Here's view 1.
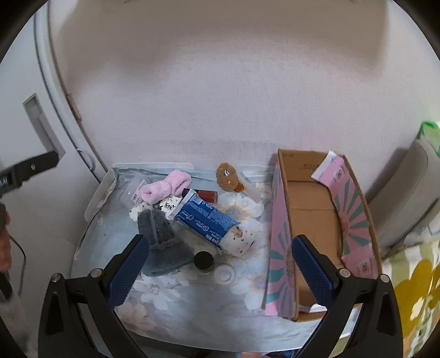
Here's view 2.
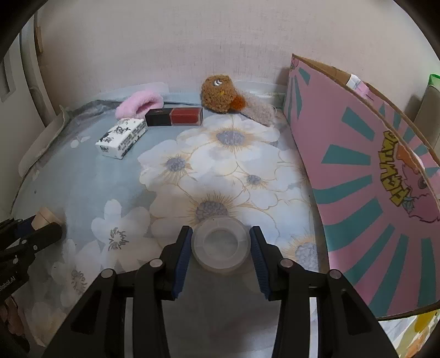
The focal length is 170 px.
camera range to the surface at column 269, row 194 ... 15.3 cm.
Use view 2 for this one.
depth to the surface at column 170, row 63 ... 20.4 cm.
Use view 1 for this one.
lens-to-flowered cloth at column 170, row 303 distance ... 22.9 cm.
